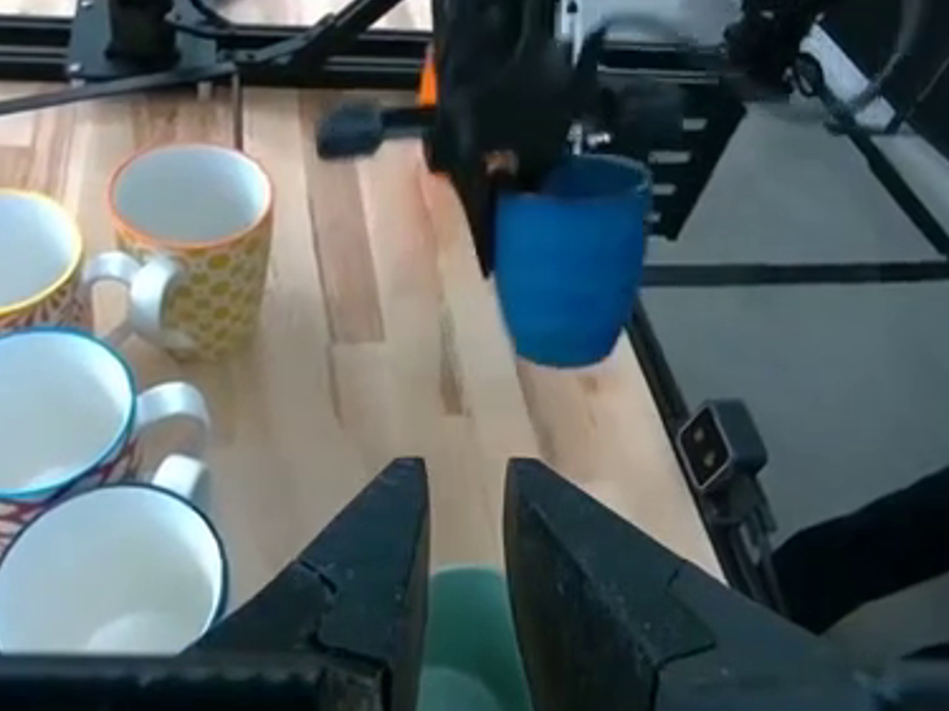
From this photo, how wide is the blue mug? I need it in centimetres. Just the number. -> 7.7
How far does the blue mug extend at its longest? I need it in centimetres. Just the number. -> 11.8
